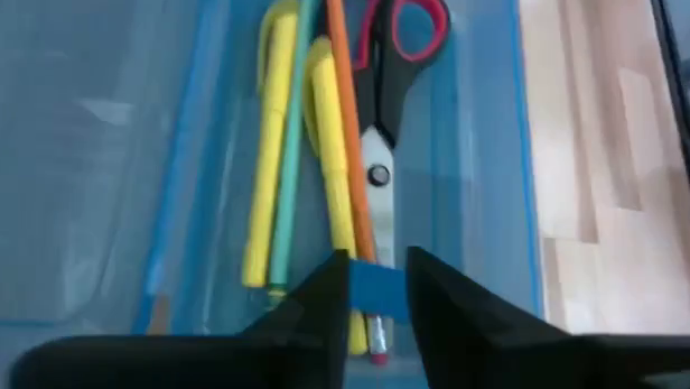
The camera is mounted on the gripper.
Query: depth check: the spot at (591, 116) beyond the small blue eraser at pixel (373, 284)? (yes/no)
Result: yes
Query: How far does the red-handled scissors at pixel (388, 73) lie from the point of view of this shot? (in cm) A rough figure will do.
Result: 18 cm
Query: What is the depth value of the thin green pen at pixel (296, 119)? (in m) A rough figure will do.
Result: 0.16 m
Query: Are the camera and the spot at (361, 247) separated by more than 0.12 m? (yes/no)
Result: yes
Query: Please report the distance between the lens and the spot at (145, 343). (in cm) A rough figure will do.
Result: 4 cm
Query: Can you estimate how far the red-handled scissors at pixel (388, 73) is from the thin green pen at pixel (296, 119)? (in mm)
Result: 54 mm
